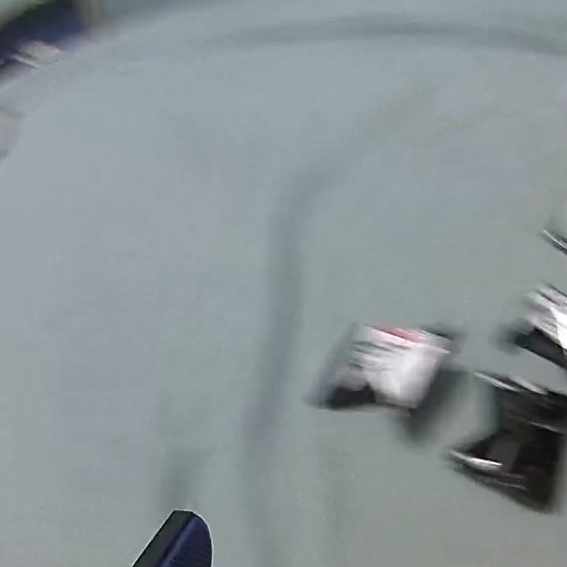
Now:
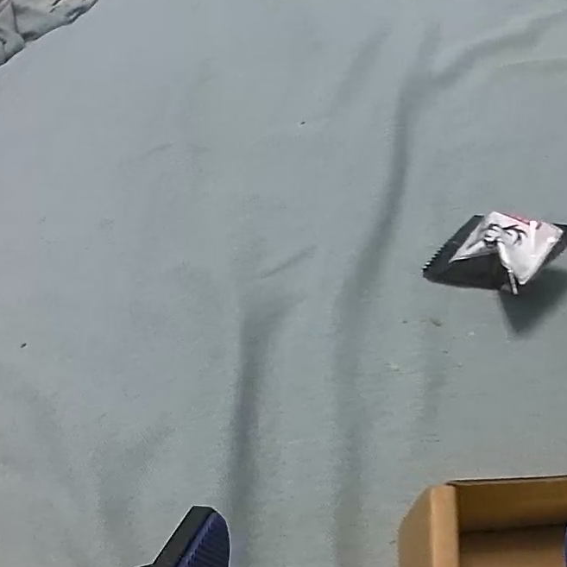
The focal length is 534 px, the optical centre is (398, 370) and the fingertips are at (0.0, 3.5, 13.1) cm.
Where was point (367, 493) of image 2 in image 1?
out of view
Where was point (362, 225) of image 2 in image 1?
[260, 362]
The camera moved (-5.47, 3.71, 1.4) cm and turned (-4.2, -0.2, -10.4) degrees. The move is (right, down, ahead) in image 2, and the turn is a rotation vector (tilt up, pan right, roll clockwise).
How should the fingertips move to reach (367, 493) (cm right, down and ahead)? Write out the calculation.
Same point in image 1: out of view, so can't triangulate
Depth ≈ 21.5 cm
Right of the camera = (x - centre x) * depth / focal length = (367 - 398) * 21.5 / 534 = -1.2 cm
Down from the camera = (y - centre y) * depth / focal length = (493 - 370) * 21.5 / 534 = 5.0 cm
Offset = (right, down, depth) - fingertips = (-1.2, 5.0, 21.5) - (0.0, 3.5, 13.1) = (-1.2, 1.5, 8.4) cm
Between the fingers? no
